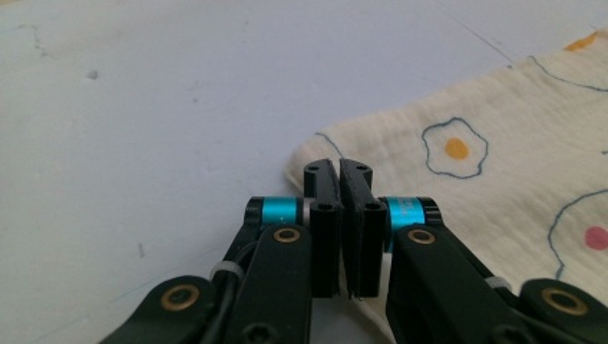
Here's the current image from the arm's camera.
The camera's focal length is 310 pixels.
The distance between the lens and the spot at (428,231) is 7.3 centimetres.
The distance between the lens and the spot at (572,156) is 12.3 centimetres.
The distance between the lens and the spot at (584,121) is 13.7 centimetres.
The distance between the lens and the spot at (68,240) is 11.2 centimetres.
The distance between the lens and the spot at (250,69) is 15.7 centimetres.
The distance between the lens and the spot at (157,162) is 12.8 centimetres.
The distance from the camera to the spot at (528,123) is 13.7 centimetres.
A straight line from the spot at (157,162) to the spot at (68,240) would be 4.1 centimetres long.
